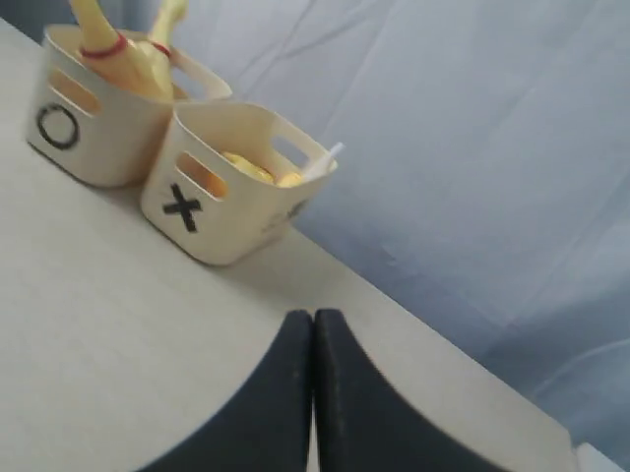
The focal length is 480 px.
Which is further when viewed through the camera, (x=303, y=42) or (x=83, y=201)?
(x=303, y=42)

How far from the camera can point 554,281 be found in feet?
2.53

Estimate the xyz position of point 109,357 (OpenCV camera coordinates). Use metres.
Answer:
(-0.178, 0.124, 0.426)

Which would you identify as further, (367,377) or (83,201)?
(83,201)

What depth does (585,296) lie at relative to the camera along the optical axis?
2.492 ft

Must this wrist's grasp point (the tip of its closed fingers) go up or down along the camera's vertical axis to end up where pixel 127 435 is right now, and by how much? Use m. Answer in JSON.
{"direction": "down", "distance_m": 0.139}

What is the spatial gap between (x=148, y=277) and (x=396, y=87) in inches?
19.79

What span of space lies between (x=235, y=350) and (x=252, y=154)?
364mm

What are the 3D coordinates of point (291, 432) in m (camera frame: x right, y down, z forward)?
(-0.003, 0.030, 0.068)

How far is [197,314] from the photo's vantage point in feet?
1.71

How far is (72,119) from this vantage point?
0.56 m

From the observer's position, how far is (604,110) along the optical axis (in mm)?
687

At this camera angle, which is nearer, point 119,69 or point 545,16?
point 119,69

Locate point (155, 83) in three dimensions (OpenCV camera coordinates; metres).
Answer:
(-0.200, -0.167, 0.616)

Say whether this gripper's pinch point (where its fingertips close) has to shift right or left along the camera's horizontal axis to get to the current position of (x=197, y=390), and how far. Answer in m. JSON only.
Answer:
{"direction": "left", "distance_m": 0.105}

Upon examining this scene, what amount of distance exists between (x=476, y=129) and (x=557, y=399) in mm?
473

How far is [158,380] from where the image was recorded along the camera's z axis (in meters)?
0.43

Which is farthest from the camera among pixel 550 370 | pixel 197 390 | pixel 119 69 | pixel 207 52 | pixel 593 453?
pixel 207 52

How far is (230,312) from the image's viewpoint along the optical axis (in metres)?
0.55

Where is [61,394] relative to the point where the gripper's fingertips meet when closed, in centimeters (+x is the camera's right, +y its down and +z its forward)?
(-19.4, 10.7, 25.8)

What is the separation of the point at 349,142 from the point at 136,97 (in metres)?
0.41

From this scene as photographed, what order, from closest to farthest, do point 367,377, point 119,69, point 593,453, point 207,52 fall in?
point 367,377
point 119,69
point 593,453
point 207,52

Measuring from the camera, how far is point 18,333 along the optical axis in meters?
0.40

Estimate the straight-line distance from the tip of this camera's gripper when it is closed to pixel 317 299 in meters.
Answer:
0.55

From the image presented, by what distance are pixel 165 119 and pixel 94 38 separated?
11.2 centimetres

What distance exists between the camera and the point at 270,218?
58.8cm

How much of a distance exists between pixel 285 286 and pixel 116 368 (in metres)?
0.26
